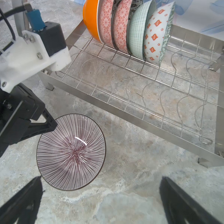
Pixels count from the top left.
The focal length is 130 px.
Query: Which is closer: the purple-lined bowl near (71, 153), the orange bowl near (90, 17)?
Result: purple-lined bowl
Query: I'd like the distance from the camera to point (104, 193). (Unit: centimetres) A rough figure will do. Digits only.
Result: 23
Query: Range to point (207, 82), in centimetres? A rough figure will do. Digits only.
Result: 37
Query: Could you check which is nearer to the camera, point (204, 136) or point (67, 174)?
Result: point (67, 174)
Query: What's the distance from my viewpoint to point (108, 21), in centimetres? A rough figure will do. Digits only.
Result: 26
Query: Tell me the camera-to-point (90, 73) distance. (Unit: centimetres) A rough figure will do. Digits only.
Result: 34
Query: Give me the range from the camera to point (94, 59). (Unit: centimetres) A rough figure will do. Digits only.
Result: 36
